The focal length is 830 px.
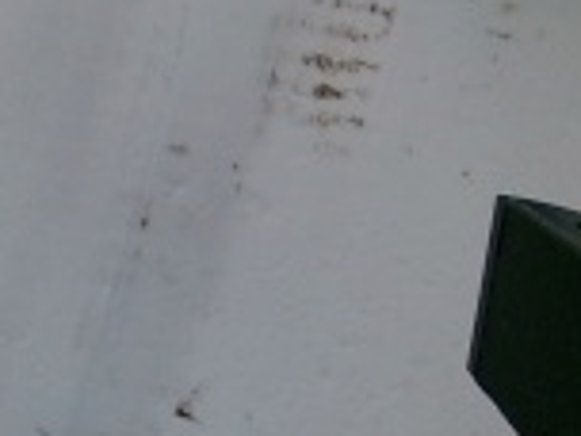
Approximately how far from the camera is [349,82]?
33.1 centimetres

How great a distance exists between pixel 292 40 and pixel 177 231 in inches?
3.41

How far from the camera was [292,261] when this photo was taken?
328mm

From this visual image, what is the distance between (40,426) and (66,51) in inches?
6.03

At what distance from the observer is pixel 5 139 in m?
0.326

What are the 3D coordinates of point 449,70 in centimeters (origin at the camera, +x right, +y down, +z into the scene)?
(5.7, -5.5, 33.3)

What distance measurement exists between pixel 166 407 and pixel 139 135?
108 millimetres

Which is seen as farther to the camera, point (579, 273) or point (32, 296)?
point (32, 296)

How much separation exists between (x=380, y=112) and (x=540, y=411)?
239mm

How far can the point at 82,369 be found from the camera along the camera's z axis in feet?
1.063

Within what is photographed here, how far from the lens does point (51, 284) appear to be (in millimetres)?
325

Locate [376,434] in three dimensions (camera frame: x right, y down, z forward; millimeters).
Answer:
(31, 82, 327)

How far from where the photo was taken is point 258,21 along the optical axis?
13.04 inches

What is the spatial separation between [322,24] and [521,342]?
24.5 cm

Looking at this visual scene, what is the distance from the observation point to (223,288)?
327 mm

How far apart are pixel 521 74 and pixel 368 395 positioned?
0.435ft

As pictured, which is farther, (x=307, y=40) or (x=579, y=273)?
(x=307, y=40)

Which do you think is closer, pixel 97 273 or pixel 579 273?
pixel 579 273

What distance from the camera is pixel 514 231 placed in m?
0.106

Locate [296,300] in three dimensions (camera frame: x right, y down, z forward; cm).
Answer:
(0.1, 3.2, 32.8)

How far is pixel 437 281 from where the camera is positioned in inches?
12.99
